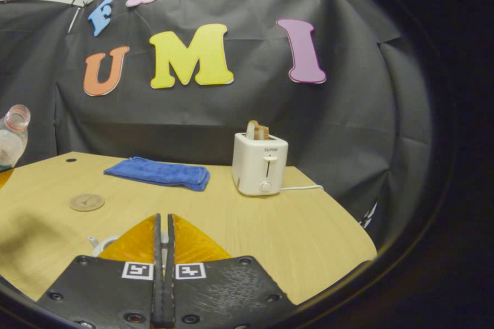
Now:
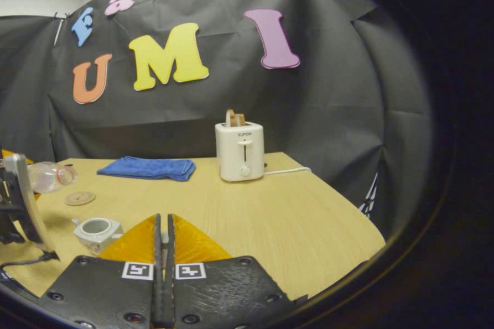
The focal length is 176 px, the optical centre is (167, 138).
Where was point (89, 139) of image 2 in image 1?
[95, 134]
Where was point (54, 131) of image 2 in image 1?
[59, 121]
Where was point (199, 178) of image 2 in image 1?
[214, 188]
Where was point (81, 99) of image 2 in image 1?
[92, 91]
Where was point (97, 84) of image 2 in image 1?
[111, 77]
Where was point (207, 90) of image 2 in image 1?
[229, 96]
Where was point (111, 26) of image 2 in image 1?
[131, 18]
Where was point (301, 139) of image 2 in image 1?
[315, 156]
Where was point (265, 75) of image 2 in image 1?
[291, 88]
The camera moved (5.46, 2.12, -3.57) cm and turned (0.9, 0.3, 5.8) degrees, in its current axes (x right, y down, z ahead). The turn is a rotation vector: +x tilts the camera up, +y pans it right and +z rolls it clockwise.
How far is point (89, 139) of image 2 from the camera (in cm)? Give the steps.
Match in image 1: (95, 134)
Lens distortion: too large to triangulate
Estimated depth: about 93.1 cm
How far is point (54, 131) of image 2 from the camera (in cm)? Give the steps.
Match in image 1: (59, 121)
Lens distortion: too large to triangulate
Estimated depth: about 107.4 cm
